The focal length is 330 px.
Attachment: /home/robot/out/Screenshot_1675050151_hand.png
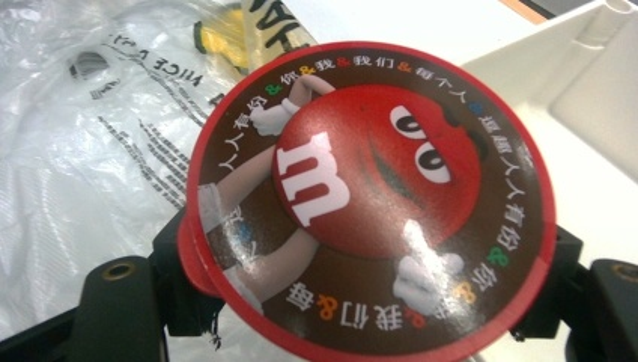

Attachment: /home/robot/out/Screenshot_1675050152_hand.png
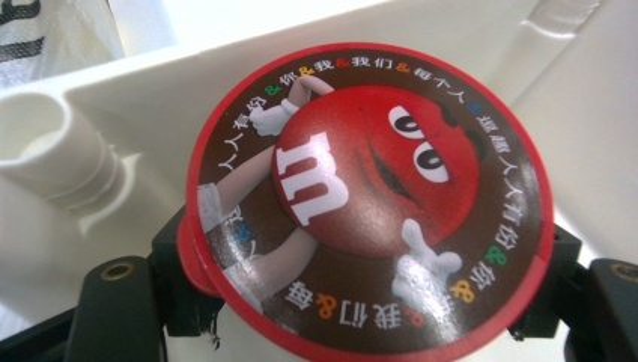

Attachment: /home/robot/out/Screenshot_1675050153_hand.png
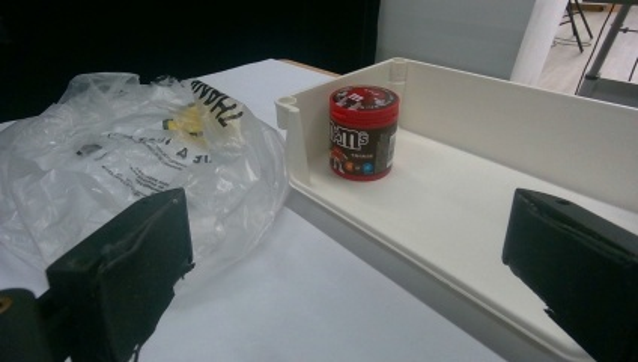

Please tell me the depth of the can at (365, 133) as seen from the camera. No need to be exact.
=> 11 inches
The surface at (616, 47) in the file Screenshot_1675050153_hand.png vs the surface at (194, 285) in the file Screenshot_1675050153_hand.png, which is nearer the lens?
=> the surface at (194, 285) in the file Screenshot_1675050153_hand.png
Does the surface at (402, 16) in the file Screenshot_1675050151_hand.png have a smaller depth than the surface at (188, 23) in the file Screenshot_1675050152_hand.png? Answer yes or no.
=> no
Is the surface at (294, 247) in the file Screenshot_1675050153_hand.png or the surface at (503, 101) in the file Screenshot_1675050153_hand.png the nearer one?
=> the surface at (294, 247) in the file Screenshot_1675050153_hand.png
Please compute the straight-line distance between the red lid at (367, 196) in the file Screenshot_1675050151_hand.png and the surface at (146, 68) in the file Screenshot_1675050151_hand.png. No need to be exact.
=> 10 inches
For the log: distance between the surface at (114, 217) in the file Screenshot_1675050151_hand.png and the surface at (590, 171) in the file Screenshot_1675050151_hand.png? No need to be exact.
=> 13 inches
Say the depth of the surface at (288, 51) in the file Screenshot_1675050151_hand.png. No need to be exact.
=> 8 inches
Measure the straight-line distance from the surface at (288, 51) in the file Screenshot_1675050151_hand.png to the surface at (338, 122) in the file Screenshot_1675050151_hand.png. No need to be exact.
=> 7 inches
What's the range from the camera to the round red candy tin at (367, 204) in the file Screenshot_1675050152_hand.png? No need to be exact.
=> 2 inches
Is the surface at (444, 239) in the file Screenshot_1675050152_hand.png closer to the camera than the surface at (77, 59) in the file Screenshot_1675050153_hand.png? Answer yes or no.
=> yes
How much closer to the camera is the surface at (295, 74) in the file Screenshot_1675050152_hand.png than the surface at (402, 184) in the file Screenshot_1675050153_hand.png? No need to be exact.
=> 10 inches
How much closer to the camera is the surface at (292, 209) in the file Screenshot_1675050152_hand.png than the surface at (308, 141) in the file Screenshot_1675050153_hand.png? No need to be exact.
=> 11 inches
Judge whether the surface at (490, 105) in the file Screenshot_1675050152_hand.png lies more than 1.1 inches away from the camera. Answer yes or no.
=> yes
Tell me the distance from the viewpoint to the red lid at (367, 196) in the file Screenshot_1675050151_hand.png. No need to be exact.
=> 2 inches
